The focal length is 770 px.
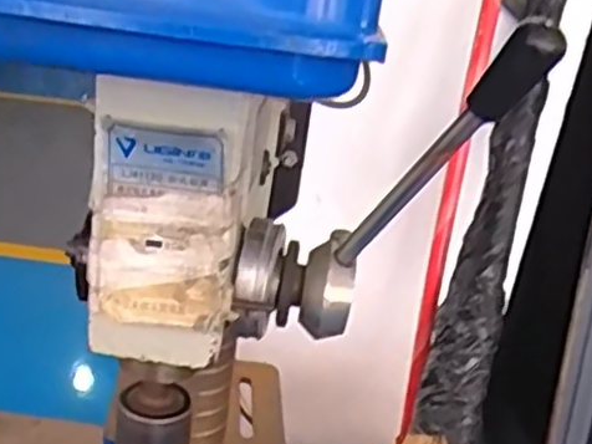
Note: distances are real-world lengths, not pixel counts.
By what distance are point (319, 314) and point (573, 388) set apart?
939 mm

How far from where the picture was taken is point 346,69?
0.345 metres

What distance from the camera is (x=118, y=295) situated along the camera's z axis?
42.8 cm

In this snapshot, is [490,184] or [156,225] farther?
[490,184]

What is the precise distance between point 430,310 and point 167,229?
2.221 ft

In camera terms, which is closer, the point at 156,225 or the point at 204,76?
the point at 204,76

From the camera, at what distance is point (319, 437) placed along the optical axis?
131.9cm

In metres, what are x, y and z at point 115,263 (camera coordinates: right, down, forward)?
(-0.101, 0.023, 0.421)

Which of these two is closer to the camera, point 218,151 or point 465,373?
point 218,151

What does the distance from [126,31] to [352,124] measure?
905 mm

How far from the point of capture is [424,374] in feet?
3.259

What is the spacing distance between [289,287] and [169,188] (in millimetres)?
116

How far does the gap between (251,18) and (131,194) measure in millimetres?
141

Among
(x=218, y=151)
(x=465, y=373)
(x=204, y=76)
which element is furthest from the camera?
(x=465, y=373)

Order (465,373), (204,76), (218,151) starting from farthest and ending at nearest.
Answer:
(465,373)
(218,151)
(204,76)

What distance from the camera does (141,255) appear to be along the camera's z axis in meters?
0.422

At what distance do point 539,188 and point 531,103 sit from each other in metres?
0.239

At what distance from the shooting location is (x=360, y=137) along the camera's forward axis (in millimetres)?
1211

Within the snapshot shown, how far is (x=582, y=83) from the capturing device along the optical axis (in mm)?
1155

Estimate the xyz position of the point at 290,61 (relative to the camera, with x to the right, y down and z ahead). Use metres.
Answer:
(-0.003, -0.066, 0.328)

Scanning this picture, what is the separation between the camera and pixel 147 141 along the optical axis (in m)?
0.406

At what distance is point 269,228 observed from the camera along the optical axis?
19.04 inches

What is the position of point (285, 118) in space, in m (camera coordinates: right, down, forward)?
(-0.011, -0.085, 0.655)
